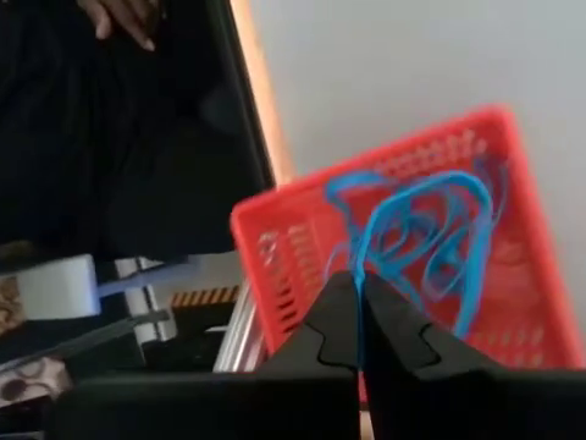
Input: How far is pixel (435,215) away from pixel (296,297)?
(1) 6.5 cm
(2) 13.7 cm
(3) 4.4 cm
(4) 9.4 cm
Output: 4
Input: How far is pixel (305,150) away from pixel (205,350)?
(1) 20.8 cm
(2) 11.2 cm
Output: 1
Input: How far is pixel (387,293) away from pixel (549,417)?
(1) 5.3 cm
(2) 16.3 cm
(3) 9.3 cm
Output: 1
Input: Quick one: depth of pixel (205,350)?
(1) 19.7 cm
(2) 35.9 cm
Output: 2
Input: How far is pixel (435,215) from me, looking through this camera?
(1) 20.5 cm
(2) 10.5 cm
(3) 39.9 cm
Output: 1
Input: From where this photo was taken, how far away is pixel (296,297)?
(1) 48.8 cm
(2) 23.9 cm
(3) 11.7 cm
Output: 2
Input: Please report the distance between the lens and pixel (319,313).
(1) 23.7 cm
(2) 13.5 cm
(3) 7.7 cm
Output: 3
